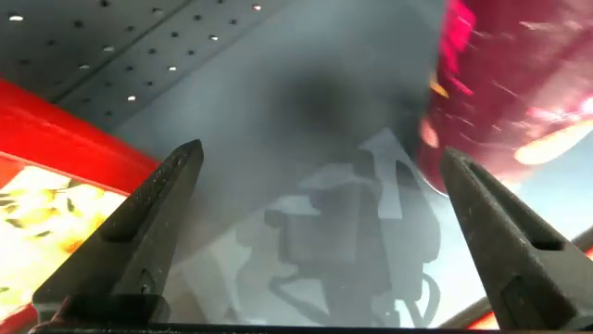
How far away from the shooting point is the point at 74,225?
17.3 cm

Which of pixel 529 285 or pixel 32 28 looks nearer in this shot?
pixel 529 285

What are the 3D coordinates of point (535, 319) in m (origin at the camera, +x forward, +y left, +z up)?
(0.073, -0.058, -0.036)

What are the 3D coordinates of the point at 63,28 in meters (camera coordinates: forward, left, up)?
(0.206, 0.159, 0.097)

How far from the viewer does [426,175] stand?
0.193m

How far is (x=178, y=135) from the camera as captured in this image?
0.864 ft

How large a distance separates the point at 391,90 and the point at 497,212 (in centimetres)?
15.5

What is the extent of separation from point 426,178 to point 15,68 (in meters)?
0.293

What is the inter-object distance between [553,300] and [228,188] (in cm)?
19.7

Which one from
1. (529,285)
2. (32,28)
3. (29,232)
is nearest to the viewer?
(529,285)

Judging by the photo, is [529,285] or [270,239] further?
[270,239]

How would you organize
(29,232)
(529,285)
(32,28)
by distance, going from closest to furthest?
(529,285) < (29,232) < (32,28)

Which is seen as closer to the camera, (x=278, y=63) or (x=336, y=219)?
(x=336, y=219)

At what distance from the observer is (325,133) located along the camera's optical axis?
226 millimetres

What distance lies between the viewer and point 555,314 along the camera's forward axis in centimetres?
6.7

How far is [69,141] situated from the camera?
0.165 m

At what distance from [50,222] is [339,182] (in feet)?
0.558

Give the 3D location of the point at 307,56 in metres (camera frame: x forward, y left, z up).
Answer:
(0.256, -0.009, 0.096)

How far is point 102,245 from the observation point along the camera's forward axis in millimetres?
76

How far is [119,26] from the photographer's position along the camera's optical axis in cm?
22.5

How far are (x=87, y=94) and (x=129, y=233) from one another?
0.231 meters

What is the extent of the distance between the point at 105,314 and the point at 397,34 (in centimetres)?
25.5

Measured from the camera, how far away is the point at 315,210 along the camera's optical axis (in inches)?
8.19
